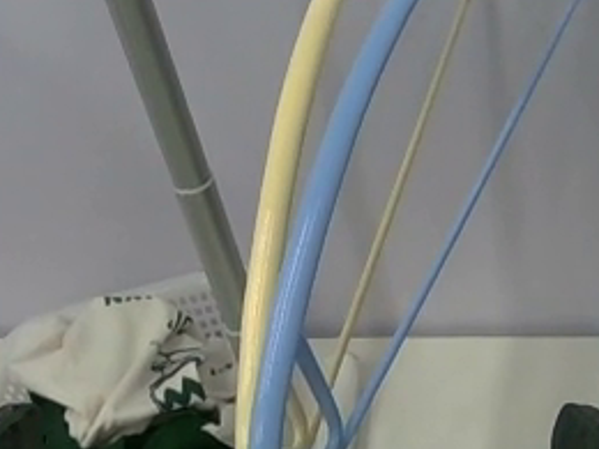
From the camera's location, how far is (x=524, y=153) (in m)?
0.680

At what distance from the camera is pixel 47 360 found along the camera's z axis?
2.458ft

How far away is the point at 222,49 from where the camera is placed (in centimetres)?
69.4

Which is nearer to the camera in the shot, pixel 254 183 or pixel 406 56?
pixel 406 56

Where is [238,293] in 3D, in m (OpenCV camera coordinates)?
(-0.034, 0.039, 0.501)

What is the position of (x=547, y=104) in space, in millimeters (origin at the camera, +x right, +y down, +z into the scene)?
(176, -84, 648)

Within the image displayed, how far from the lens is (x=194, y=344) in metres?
0.759

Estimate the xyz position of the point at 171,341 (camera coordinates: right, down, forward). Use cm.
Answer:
(-10.5, 9.7, 74.0)

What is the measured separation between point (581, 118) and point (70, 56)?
399 millimetres

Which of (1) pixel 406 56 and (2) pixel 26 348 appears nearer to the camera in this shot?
(1) pixel 406 56

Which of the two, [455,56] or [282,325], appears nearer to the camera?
[282,325]

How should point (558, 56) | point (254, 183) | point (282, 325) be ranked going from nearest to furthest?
point (282, 325), point (558, 56), point (254, 183)

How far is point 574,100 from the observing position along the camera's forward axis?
0.640m

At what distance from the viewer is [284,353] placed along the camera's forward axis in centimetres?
26.9

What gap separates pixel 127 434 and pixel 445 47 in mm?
373

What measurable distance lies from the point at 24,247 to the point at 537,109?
1.741 ft

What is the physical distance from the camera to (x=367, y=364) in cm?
82.7

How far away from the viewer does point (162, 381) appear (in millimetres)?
705

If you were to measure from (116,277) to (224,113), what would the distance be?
0.258 m

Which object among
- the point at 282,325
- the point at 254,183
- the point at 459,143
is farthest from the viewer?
the point at 254,183

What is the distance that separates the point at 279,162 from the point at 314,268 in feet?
0.144

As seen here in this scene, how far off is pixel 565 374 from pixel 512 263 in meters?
0.105

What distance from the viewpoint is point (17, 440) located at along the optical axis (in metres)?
0.134
